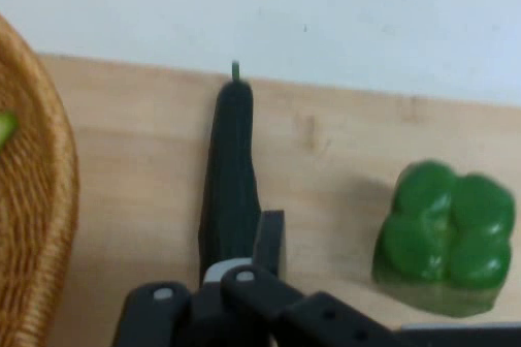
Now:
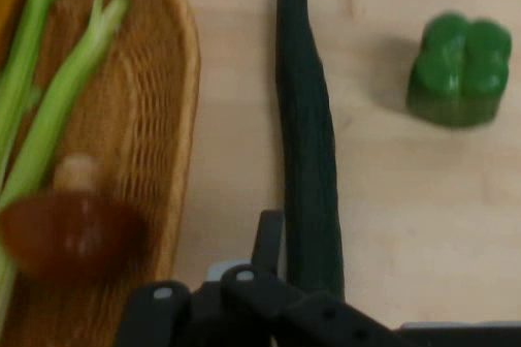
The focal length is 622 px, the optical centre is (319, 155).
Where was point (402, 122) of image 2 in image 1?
[369, 295]
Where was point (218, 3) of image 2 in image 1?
[138, 125]
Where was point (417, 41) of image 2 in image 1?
[393, 185]
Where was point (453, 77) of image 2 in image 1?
[434, 255]
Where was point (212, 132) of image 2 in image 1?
[104, 301]
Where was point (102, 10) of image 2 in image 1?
out of view
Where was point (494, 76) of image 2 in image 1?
[492, 260]
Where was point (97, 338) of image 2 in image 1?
out of view
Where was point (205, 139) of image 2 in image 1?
[93, 311]
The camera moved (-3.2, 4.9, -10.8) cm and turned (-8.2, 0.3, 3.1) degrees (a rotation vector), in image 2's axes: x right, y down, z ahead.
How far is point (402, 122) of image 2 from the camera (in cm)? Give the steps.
Same point in image 1: (369, 295)
Lens distortion: small
Corrected for the turn = (369, 295) rotated by (8.2, -0.3, -3.1) degrees = (370, 201)
Disparity in y = 201 - 122 = 79 px
Pixels from centre = 201 - 155 = 46 px
Depth = (focal length * move down - pixels from centre * move ahead) / disparity = (622 * 4.9 - 46 * (-10.8)) / 79 = (3047.8 - (-496.8)) / 79 = 3544.6 / 79 = 44.9 cm
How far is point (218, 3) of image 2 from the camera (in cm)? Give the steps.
Same point in image 1: (138, 125)
Lens distortion: small
Corrected for the turn = (138, 125) rotated by (8.2, -0.3, -3.1) degrees = (128, 45)
Disparity in x = 128 - 218 = -90 px
Pixels from centre = 128 - 319 = -191 px
Depth = (focal length * move right - pixels from centre * move ahead) / disparity = (622 * (-3.2) - (-191) * (-10.8)) / (-90) = (-1990.4 - 2062.8) / (-90) = -4053.2 / (-90) = 45.0 cm
